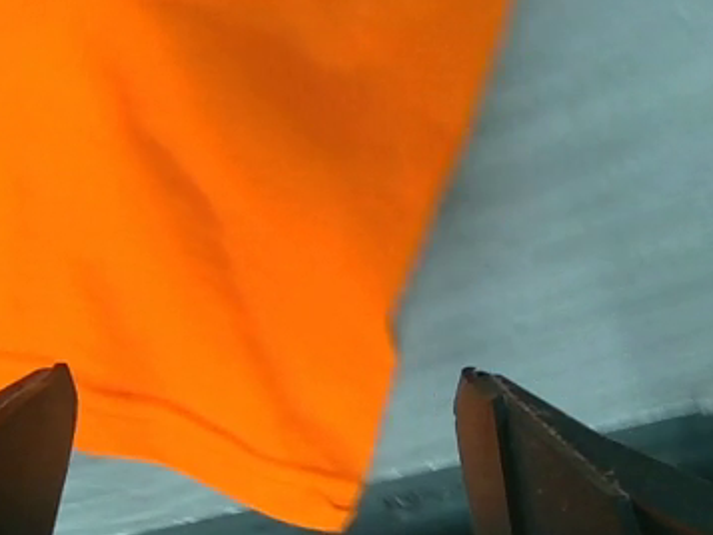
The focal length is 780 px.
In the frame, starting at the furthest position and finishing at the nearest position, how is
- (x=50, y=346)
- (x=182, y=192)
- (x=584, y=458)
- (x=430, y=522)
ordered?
(x=430, y=522)
(x=50, y=346)
(x=182, y=192)
(x=584, y=458)

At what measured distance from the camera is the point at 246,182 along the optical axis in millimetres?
191

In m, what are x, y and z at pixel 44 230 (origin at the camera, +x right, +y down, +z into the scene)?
(-0.084, -0.010, 0.204)

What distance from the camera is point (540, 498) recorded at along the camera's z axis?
0.394 feet

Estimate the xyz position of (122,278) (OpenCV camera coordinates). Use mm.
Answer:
(-63, 3, 207)

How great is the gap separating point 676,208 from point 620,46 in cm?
3.9

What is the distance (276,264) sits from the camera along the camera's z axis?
0.200 m

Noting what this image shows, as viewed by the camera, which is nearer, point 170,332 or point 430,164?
point 430,164

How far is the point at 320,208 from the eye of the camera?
0.192 meters

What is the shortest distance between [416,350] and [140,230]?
79 millimetres

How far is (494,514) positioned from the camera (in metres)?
0.142

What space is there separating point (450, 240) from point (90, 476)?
138 mm

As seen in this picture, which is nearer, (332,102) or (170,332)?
(332,102)

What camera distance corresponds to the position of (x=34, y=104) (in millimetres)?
190

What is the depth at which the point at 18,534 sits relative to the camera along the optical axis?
0.120 meters

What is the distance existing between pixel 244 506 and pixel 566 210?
0.425 ft

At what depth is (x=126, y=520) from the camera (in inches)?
9.66

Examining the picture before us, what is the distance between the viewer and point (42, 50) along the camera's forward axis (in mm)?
184

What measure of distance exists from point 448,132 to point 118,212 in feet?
0.281

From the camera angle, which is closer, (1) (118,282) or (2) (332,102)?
(2) (332,102)

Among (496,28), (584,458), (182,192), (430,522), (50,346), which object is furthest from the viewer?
(430,522)

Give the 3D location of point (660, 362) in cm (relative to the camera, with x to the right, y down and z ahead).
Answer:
(7.5, 2.4, 20.0)
